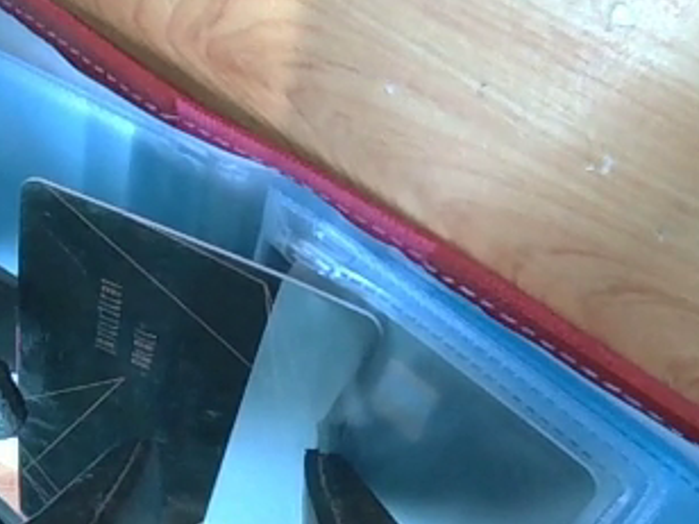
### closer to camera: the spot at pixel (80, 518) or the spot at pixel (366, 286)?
The spot at pixel (80, 518).

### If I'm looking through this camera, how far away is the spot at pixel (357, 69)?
125 millimetres.

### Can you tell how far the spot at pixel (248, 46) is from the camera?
135 millimetres.

